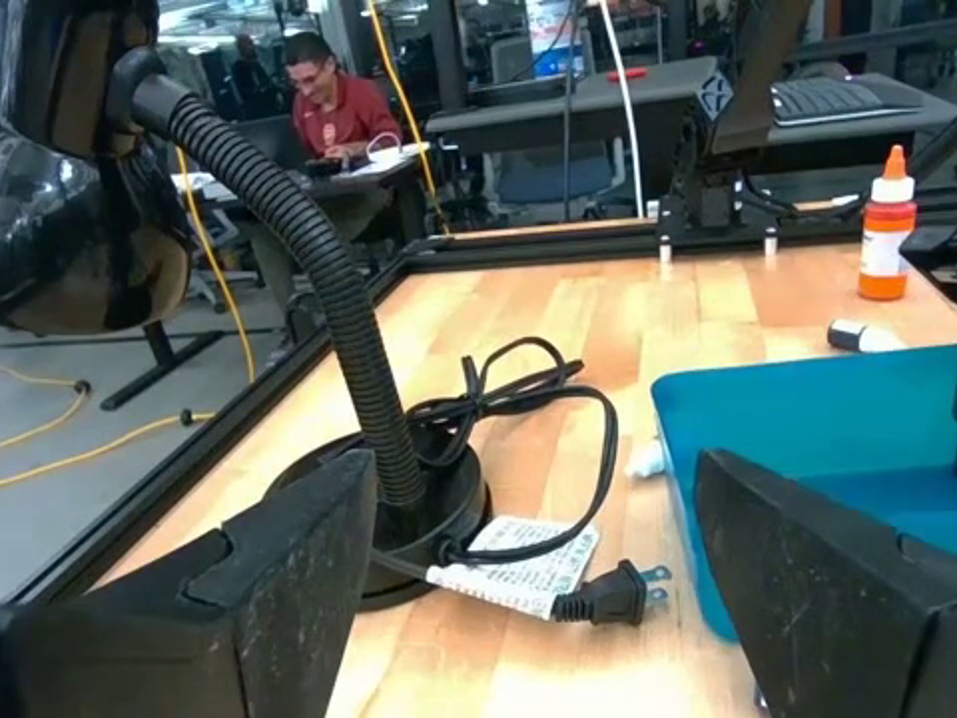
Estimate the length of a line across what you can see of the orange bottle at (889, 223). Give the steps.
Physical size ≈ 12.0 cm
Opposite edges: (878, 300), (901, 148)
Size in the image = sqrt((901 - 878)^2 + (300 - 148)^2) = 154 px
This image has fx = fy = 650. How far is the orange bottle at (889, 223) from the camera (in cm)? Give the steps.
Distance from the camera = focal length * physical size / size in the image = 650 * 12.0 / 154 = 50.6 cm
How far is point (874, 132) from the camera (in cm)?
89.9
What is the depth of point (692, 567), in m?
0.278
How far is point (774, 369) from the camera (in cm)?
32.1
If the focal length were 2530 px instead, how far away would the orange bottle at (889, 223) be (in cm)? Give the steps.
Distance from the camera = focal length * physical size / size in the image = 2530 * 12.0 / 154 = 197.1 cm
